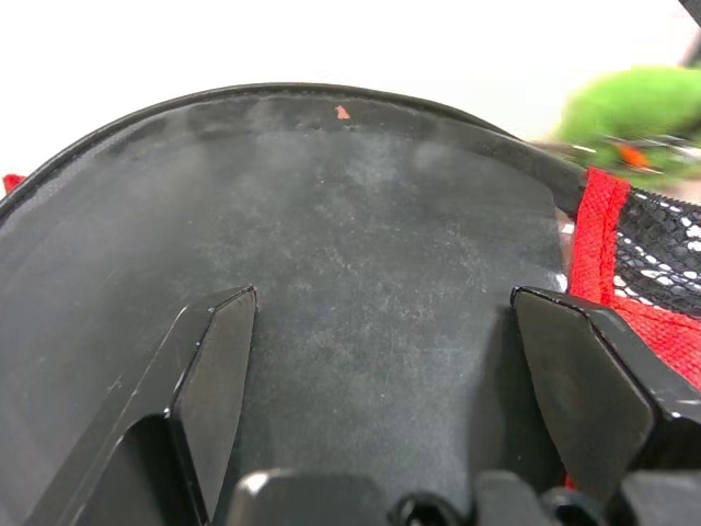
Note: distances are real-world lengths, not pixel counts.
For the log: distance between the point at (136, 265) and the point at (376, 147)? Round it. Don't use digits.
nine centimetres
quick q: the point at (462, 175) under 7 centimetres from the cam? Return a boolean.
false
Let me check the distance from the point at (370, 354) to the point at (336, 236). Round it. Don't use digits.
four centimetres
Give the depth of the point at (376, 147) relative to the camera. Round it. Don't use digits.
seventeen centimetres
From this vantage point, how far off is the point at (370, 354)? Round it. Don't use digits.
eleven centimetres
Distance between the point at (319, 140) and the point at (388, 353) please
Round it. Don't use digits.
nine centimetres
